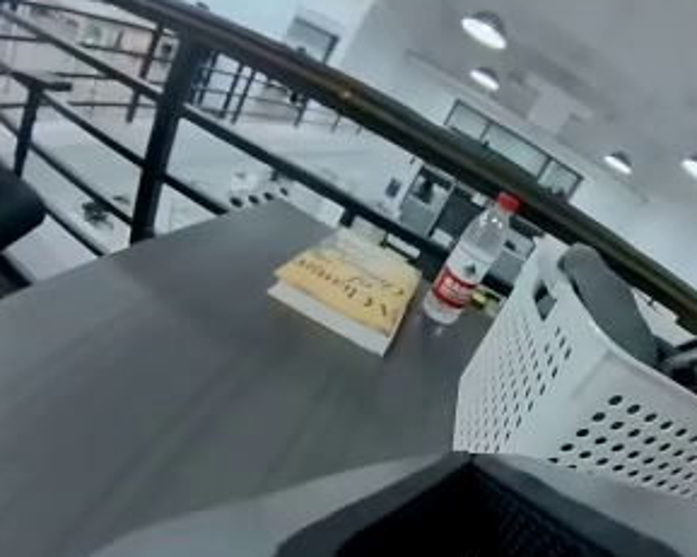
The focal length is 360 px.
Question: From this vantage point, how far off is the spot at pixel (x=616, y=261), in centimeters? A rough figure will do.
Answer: 63 centimeters

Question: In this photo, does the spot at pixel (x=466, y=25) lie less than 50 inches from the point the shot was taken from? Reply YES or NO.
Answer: NO

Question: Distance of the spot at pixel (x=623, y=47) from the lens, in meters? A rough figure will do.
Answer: 3.15 meters

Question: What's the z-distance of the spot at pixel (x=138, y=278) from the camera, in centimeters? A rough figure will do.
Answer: 39 centimeters

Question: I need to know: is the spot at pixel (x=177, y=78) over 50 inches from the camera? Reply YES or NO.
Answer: NO

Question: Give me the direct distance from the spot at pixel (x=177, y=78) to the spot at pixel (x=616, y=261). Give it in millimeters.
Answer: 1109 millimeters

